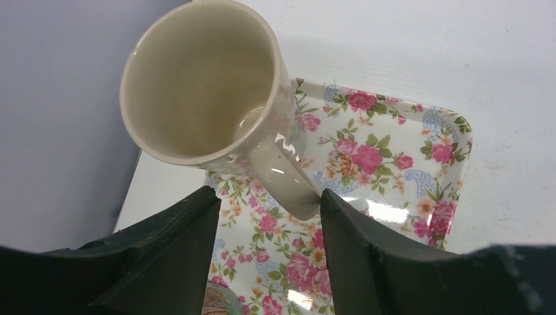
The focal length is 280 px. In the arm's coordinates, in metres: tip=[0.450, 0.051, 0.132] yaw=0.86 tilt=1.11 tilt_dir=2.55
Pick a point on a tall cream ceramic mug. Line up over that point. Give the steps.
Tall cream ceramic mug: at (211, 116)
Spot straight below the gripper: (302, 206)
Gap right in the image ≈ -0.060 m
Gap up in the image ≈ 0.066 m
Image right, in the arm's axes = (cos(yaw), sin(yaw)) = (cos(0.86), sin(0.86)) = (0.652, 0.758)
Image up, in the arm's axes = (-sin(yaw), cos(yaw)) = (-0.758, 0.652)
Move = gap right × image right + gap up × image up = -0.060 × (0.652, 0.758) + 0.066 × (-0.758, 0.652) = (-0.089, -0.002) m
Goal = tip + move = (0.450, 0.051) + (-0.089, -0.002) = (0.361, 0.049) m
Distance to move = √((-0.089)² + (-0.002)²) = 0.089 m
Lined up before moving (within 0.02 m)? 0.089 ≥ 0.02, so no
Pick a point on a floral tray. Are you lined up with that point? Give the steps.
Floral tray: at (389, 144)
Spot straight below the gripper: (302, 206)
Gap right in the image ≈ 0.079 m
Gap up in the image ≈ 0.052 m
Image right, in the arm's axes = (cos(yaw), sin(yaw)) = (cos(0.86), sin(0.86)) = (0.652, 0.758)
Image up, in the arm's axes = (-sin(yaw), cos(yaw)) = (-0.758, 0.652)
Move = gap right × image right + gap up × image up = 0.079 × (0.652, 0.758) + 0.052 × (-0.758, 0.652) = (0.012, 0.094) m
Goal = tip + move = (0.450, 0.051) + (0.012, 0.094) = (0.462, 0.145) m
Distance to move = √(0.012² + 0.094²) = 0.095 m
Lined up (within 0.02 m)? 0.095 ≥ 0.02, so no
